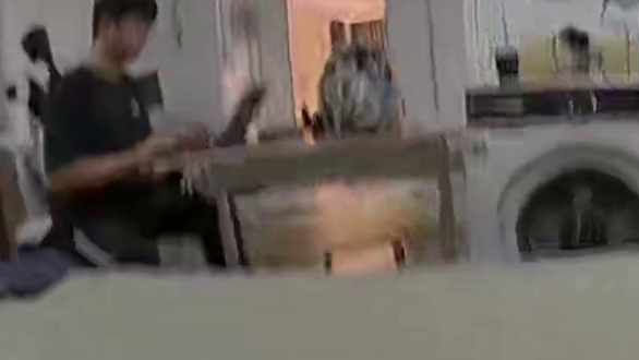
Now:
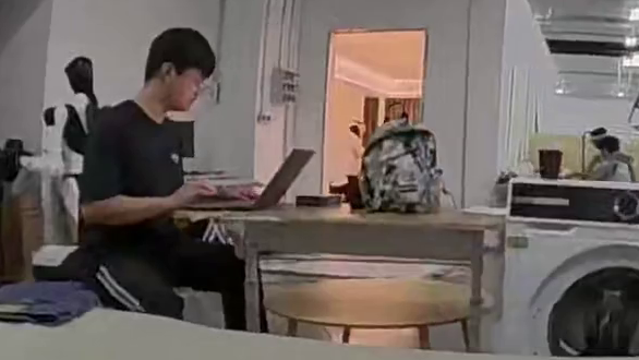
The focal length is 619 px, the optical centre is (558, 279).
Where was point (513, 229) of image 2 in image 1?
[471, 140]
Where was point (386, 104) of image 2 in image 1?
[351, 25]
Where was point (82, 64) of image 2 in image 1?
[37, 34]
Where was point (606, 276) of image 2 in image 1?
[572, 178]
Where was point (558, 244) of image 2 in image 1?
[517, 151]
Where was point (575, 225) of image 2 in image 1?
[531, 130]
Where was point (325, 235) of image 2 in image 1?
[290, 167]
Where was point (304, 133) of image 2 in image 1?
[269, 66]
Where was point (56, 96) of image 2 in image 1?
[15, 71]
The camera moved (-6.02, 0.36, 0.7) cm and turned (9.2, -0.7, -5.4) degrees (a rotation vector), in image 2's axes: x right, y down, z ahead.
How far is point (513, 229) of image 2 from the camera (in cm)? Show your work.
In image 1: (471, 140)
Lens distortion: small
Without the rotation = (471, 140) rotated by (-9.2, 0.7, 5.4) degrees = (489, 235)
Shift in x = 489 - 513 = -24 px
Pixels from centre = 489 - 558 = -69 px
Depth = (focal length · move right - pixels from centre · move ahead) / shift = (619 · (-6.02) - (-69) · 0.7) / (-24) = (-3726.38 - (-48.3)) / (-24) = -3678.08 / (-24) = 153.3 cm
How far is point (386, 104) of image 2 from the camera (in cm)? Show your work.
In image 1: (351, 25)
Lens distortion: too large to triangulate
Depth ≈ 706.2 cm
